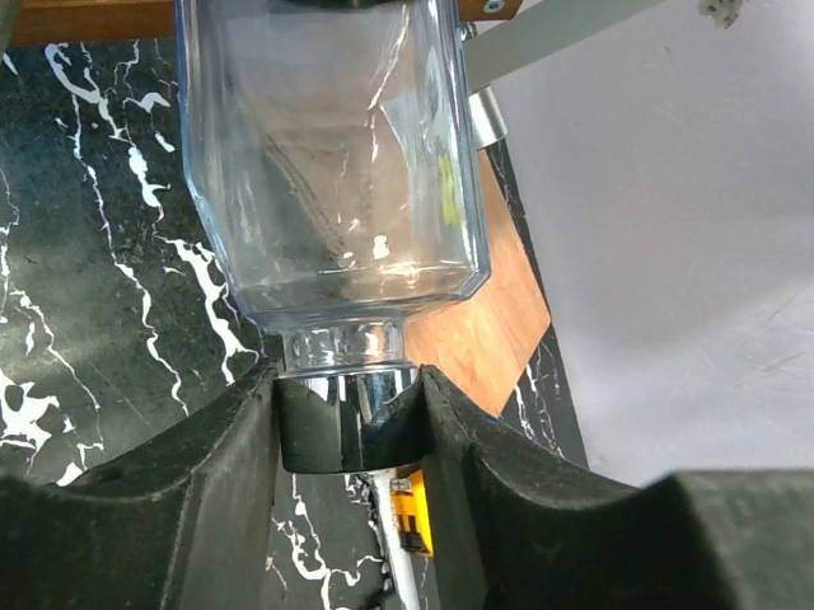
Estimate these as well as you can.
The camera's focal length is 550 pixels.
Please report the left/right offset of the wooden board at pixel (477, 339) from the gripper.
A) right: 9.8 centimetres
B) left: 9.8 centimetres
A)
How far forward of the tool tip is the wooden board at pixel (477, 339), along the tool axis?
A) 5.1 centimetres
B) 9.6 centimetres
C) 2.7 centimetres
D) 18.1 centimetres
D)
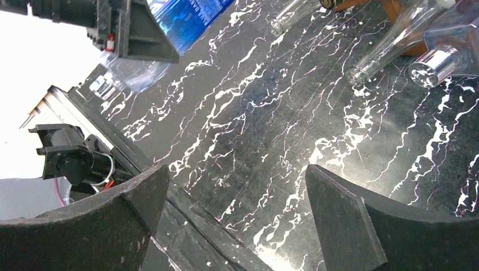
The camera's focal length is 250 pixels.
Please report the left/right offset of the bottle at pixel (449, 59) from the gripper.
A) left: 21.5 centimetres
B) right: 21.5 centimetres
B)
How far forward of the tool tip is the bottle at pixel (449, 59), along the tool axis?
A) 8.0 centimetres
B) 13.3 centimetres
B)
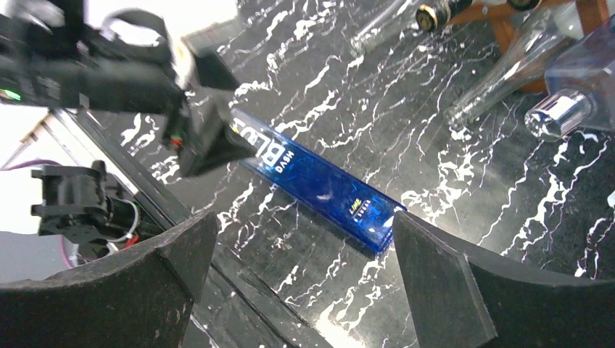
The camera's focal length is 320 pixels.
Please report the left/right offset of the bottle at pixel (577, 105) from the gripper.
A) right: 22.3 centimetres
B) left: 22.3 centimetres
A)
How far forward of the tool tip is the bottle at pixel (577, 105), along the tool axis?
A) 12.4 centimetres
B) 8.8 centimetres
A)
